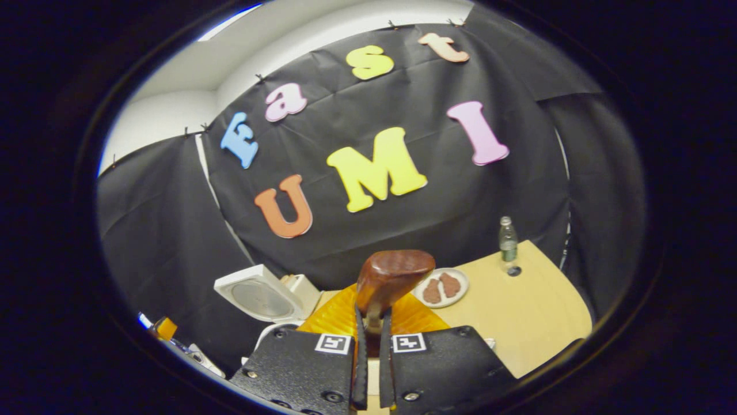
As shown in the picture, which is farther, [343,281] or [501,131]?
[343,281]

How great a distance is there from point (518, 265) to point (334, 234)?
783 millimetres

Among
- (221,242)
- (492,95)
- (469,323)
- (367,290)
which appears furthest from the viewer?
(221,242)

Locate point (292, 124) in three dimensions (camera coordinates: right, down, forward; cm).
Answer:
(-37.5, -47.5, 76.7)

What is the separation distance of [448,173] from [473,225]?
0.267m

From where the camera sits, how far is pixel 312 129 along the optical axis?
0.765m

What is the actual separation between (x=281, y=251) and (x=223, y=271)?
40.6 cm

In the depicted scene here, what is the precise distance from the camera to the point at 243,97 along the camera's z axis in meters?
0.708

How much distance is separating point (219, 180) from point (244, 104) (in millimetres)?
521

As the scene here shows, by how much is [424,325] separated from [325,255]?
845 millimetres

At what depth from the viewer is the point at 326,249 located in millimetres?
861

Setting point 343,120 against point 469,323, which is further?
point 343,120

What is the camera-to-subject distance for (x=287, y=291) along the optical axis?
40.5cm

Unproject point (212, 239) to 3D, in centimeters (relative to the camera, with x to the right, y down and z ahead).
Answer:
(-86.2, 17.8, 73.7)

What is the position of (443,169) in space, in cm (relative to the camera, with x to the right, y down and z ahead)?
(29.7, -18.9, 69.4)

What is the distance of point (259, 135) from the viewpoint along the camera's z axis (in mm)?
781

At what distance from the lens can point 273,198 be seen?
2.730 ft

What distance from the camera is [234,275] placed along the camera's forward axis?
37.1 cm

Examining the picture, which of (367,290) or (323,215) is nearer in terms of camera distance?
(367,290)

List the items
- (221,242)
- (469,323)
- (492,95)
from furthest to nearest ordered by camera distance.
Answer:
(221,242), (492,95), (469,323)

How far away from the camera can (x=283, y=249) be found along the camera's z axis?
2.881ft

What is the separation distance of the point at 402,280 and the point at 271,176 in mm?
918

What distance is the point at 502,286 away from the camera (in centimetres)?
44.3
